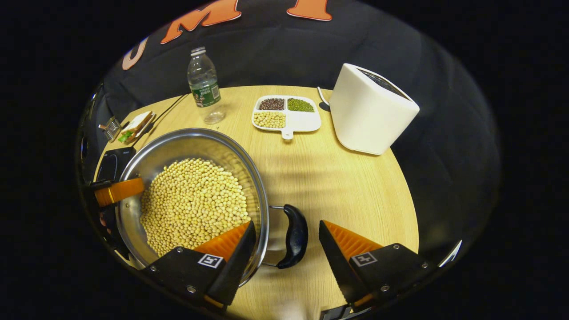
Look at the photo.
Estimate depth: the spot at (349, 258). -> 7.2 centimeters, roughly.
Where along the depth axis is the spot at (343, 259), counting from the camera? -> 7.5 centimeters.
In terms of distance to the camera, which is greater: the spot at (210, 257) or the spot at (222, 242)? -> The spot at (222, 242) is deeper.
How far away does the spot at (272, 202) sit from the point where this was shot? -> It's 22.7 centimeters away.
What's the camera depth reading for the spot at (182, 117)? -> I'd say 33.2 centimeters.
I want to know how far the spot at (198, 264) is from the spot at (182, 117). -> Approximately 44.6 centimeters.
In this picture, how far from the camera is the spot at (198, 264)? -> Maybe 5.8 centimeters.
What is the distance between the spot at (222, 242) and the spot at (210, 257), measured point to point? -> Looks like 3.0 centimeters.
